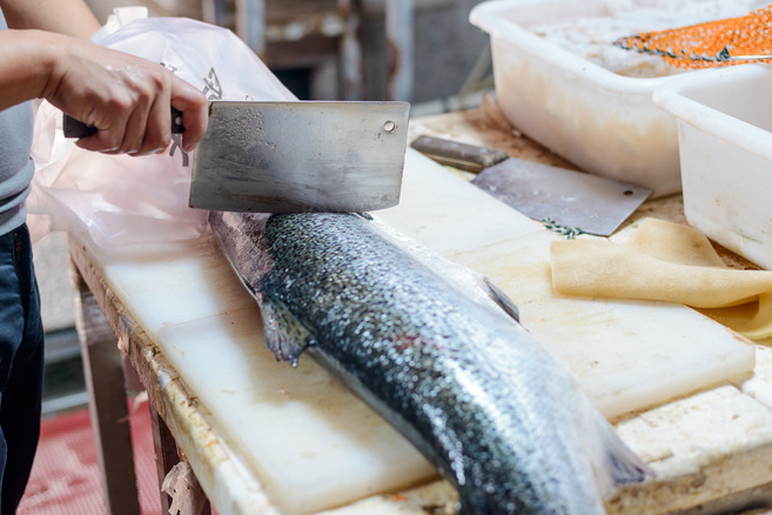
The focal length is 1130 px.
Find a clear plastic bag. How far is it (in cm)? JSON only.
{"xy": [140, 179], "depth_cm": 117.7}
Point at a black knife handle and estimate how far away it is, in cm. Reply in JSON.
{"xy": [89, 129], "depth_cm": 92.1}
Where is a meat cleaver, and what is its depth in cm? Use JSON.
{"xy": [296, 155], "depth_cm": 103.5}
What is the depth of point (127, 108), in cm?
88.1
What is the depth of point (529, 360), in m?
0.838
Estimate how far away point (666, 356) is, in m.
0.915
